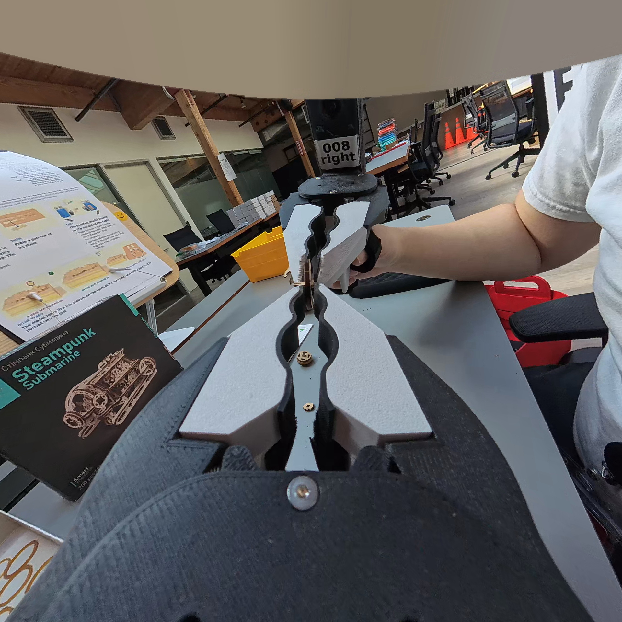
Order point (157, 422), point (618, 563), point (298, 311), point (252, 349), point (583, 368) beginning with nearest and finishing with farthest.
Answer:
1. point (157, 422)
2. point (252, 349)
3. point (298, 311)
4. point (618, 563)
5. point (583, 368)

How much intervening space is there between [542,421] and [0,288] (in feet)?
2.238

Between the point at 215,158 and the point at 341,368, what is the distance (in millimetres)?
5359

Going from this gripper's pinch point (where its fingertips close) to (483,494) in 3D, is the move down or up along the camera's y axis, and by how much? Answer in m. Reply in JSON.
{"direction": "down", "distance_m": 0.052}

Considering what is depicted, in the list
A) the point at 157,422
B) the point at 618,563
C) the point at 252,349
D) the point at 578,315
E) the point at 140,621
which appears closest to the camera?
the point at 140,621

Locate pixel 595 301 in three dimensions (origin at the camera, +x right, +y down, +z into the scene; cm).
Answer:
(42.1, -1.4, 38.7)

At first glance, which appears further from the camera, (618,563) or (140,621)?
(618,563)

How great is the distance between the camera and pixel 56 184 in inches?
20.41

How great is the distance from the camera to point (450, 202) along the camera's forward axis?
308.2 cm

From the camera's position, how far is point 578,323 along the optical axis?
0.369 meters

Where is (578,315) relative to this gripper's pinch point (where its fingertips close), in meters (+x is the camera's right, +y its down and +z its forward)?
(0.389, 0.021, 0.226)

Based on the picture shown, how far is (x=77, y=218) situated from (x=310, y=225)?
57.2 centimetres

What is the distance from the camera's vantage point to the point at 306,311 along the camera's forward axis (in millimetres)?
477

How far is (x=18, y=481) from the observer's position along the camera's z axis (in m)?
0.381

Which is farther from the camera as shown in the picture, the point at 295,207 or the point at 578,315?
the point at 578,315

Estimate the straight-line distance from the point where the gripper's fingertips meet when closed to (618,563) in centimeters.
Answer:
30.8

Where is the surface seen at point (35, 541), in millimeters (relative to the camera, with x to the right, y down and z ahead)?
(-286, 240, 271)

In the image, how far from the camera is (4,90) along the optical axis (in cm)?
320.2

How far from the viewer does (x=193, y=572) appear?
4.1 cm

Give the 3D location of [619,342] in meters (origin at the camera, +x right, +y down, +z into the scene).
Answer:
(0.241, 0.025, 0.204)

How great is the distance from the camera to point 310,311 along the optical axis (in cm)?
47.2

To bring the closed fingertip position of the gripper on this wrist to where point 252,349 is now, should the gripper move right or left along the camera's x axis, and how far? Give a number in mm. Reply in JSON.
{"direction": "left", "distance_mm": 20}

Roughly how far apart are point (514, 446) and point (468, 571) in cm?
18.5

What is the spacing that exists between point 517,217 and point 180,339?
25.93 inches

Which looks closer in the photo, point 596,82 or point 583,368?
point 596,82

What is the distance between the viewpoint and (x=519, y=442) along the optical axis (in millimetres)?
179

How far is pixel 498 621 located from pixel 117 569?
2.26 inches
